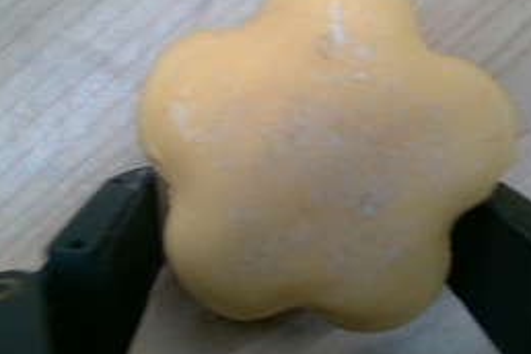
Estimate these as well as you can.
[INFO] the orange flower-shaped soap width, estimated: 2.2 inches
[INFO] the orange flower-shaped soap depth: 2.5 inches
